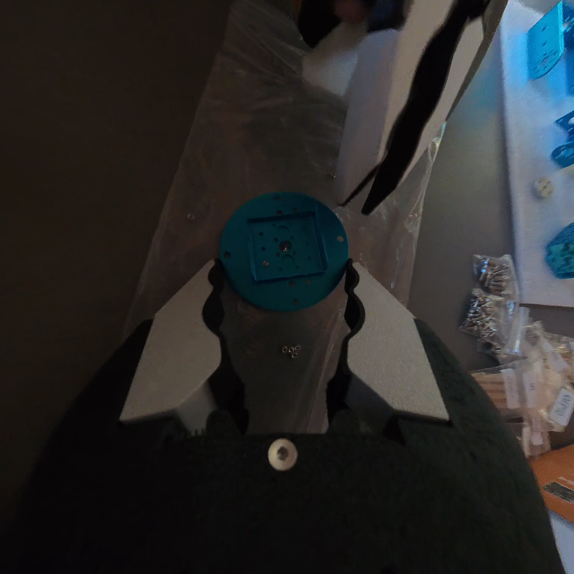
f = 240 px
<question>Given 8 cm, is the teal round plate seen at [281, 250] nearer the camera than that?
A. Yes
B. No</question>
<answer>B.</answer>
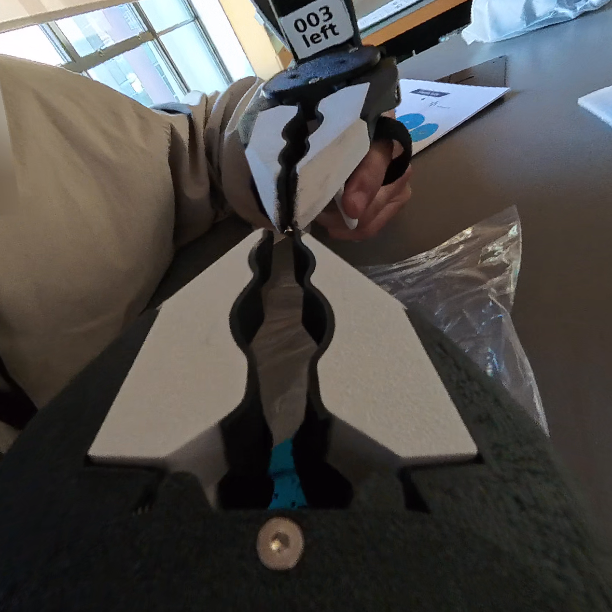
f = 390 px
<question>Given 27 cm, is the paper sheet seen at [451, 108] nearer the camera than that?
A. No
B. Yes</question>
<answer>A.</answer>
